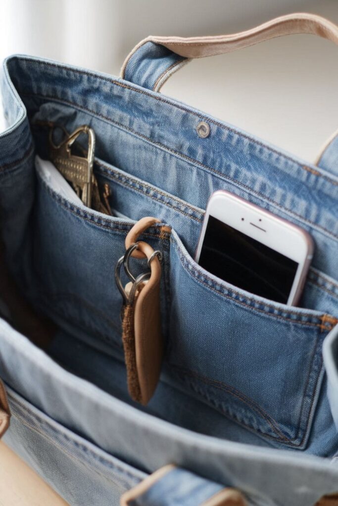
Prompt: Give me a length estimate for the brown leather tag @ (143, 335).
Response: About 3.8 inches.

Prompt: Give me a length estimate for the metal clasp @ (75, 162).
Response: About 1.9 inches.

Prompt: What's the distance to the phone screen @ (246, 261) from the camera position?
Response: About 18.1 inches.

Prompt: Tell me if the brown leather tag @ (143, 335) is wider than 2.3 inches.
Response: No.

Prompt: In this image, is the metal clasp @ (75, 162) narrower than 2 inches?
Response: Yes.

